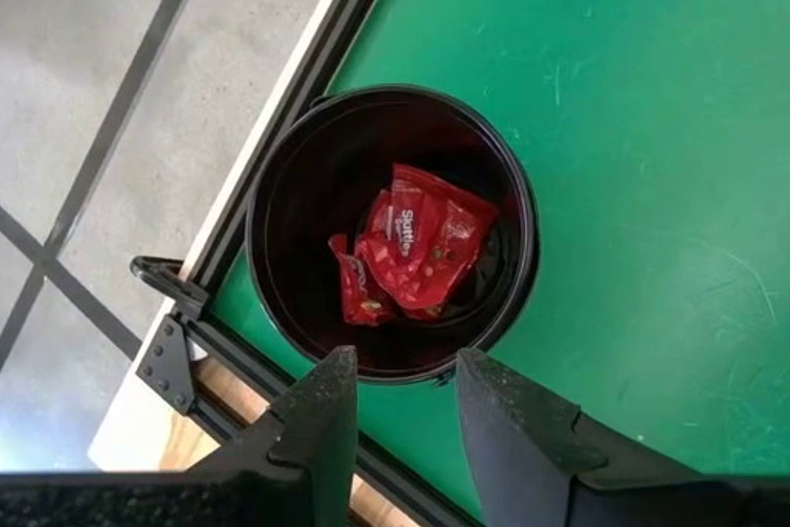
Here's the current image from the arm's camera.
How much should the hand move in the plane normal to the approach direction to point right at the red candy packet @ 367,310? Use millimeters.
It's 8 mm left and 65 mm down in the gripper's frame.

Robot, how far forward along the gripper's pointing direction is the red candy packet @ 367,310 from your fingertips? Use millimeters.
Approximately 183 mm.

